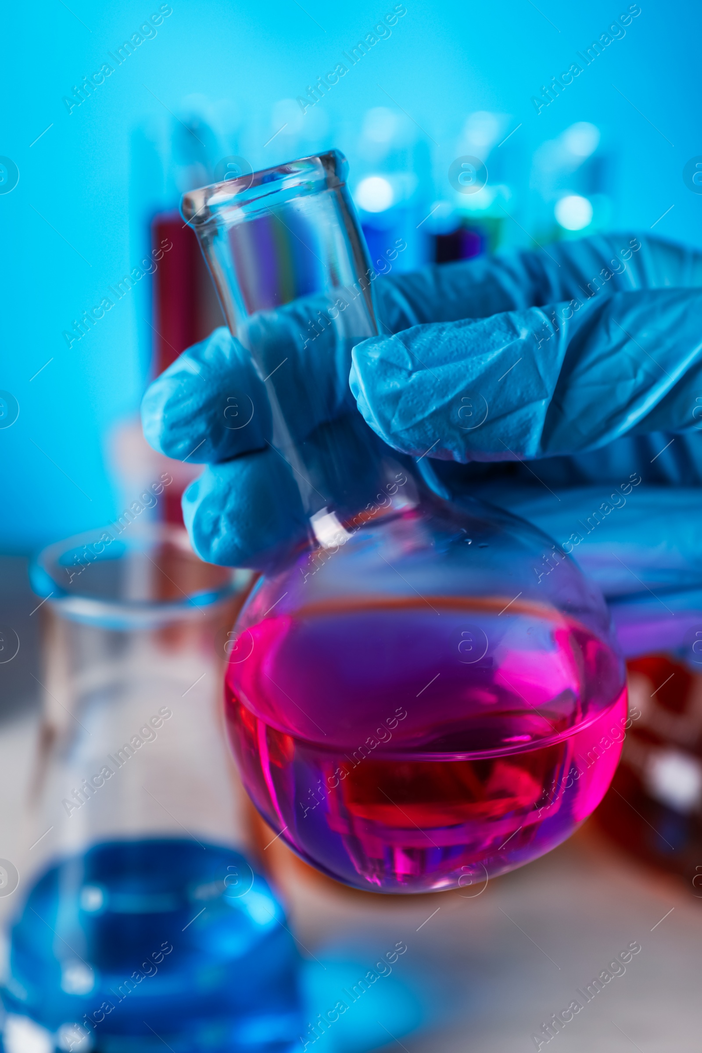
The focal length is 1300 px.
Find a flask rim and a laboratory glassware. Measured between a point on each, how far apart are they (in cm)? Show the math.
Flask rim: pixel (264, 188), depth ≈ 19.0 cm
Laboratory glassware: pixel (392, 598), depth ≈ 21.1 cm
Offset across the image ≈ 6.4 cm
Depth offset = 21.1 - 19.0 = 2.1 cm
Straight-line distance = √(offset across the image² + depth offset²) = √(6.4² + 2.1²) = 6.7 cm
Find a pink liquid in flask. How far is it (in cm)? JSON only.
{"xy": [422, 735], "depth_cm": 20.3}
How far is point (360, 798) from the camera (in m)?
0.198
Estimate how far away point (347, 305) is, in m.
0.207
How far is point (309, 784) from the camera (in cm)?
20.1
